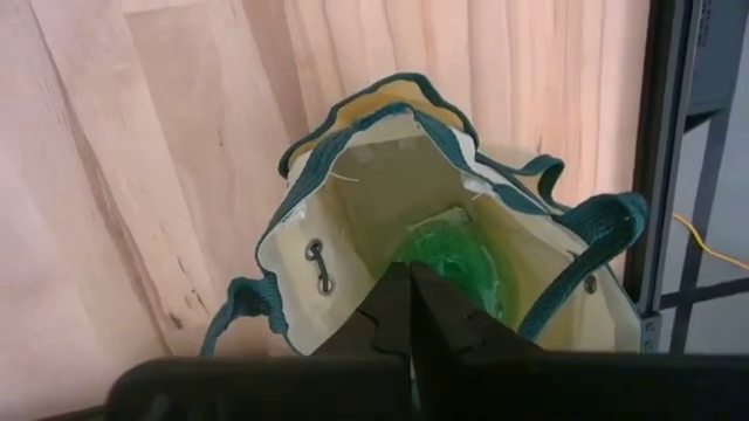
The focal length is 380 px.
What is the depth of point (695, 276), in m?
1.451
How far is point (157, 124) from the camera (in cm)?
24.1
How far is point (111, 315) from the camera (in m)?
0.277
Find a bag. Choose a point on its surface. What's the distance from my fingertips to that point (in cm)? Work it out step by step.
Where the fingertips would meet: pixel (408, 277), depth ≈ 10.9 cm
Bag: pixel (396, 185), depth ≈ 27.4 cm
Ahead = object depth − fingertip depth = 27.4 − 10.9 = 16.5 cm
Right of the fingertips ≈ 0.7 cm
Down from the fingertips ≈ -3.9 cm
Total distance = √(ahead² + right² + down²) = √(16.5² + 0.7² + (-3.9)²) = 17.0 cm
